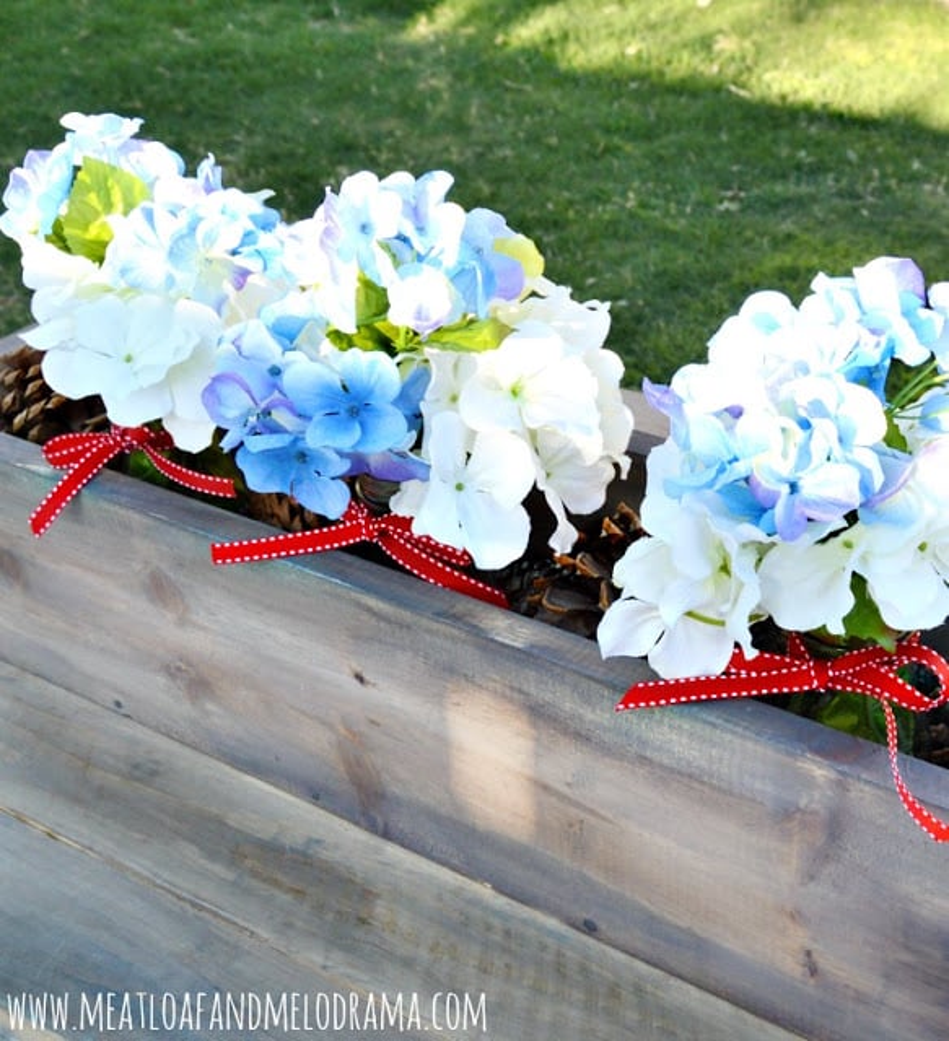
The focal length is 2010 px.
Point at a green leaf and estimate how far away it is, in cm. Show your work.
Pixel: (98, 207)
Opposite edges: (74, 252), (119, 168)
Span in the image = √((119 − 74)² + (252 − 168)²) = 95 px
Physical span ≈ 4.6 cm
Depth = focal length × physical span ÷ span in the image = 2010 × 4.6 ÷ 95 = 97.3 cm
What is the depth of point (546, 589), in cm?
92.4
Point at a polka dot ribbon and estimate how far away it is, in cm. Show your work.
Pixel: (375, 532)
Opposite edges: (212, 545), (505, 597)
Span in the image = √((505 − 212)² + (597 − 545)²) = 298 px
Physical span ≈ 13.4 cm
Depth = focal length × physical span ÷ span in the image = 2010 × 13.4 ÷ 298 = 90.4 cm
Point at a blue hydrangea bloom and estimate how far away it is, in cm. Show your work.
Pixel: (349, 402)
Opposite edges: (284, 376), (407, 425)
Span in the image = √((407 − 284)² + (425 − 376)²) = 132 px
Physical span ≈ 5.6 cm
Depth = focal length × physical span ÷ span in the image = 2010 × 5.6 ÷ 132 = 85.3 cm
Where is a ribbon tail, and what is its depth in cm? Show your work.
Pixel: (288, 544)
Opposite edges: (212, 557), (363, 532)
Span in the image = √((363 − 212)² + (557 − 532)²) = 153 px
Physical span ≈ 6.9 cm
Depth = focal length × physical span ÷ span in the image = 2010 × 6.9 ÷ 153 = 90.6 cm
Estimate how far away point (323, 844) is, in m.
0.971
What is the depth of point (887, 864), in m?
0.787
